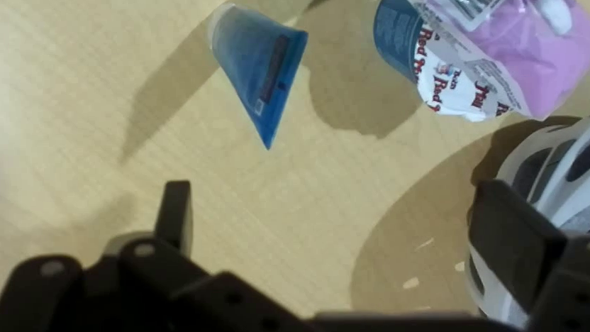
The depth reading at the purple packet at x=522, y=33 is 28.4cm.
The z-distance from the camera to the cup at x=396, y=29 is 34.6cm.
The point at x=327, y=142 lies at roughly 41.3cm from the camera.
